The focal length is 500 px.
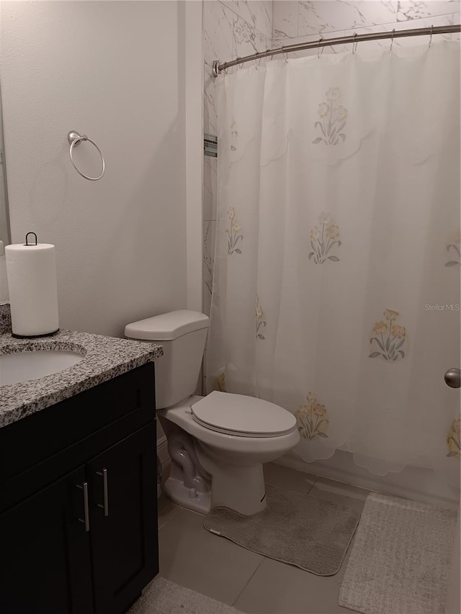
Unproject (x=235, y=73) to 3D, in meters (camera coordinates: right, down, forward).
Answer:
(0.02, -1.05, 2.25)

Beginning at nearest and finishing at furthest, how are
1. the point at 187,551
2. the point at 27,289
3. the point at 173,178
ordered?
the point at 27,289, the point at 187,551, the point at 173,178

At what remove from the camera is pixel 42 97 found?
1.65 meters

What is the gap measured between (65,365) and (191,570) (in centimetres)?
90

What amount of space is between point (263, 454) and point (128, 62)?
5.37ft

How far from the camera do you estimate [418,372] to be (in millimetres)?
2020

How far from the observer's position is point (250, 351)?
7.86ft

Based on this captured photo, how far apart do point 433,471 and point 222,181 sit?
1.60 meters

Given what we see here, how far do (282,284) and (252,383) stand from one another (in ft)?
1.70

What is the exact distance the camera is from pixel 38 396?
42.4 inches

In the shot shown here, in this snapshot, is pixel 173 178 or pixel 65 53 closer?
pixel 65 53

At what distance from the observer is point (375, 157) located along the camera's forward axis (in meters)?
1.95

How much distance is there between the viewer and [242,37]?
2701mm

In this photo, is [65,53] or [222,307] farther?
[222,307]

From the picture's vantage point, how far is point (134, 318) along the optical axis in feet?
7.15

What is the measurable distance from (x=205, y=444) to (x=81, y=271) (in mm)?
844

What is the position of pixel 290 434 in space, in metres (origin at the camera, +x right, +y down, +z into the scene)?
(0.24, 0.50, 1.97)

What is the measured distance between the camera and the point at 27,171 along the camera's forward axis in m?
1.62

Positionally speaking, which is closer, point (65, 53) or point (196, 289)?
point (65, 53)

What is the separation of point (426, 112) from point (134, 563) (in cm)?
181

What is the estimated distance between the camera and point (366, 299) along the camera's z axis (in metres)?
2.06

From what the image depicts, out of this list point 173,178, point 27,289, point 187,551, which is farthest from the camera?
point 173,178

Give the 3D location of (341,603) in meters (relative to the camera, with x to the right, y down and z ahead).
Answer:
(0.37, 0.98, 1.67)
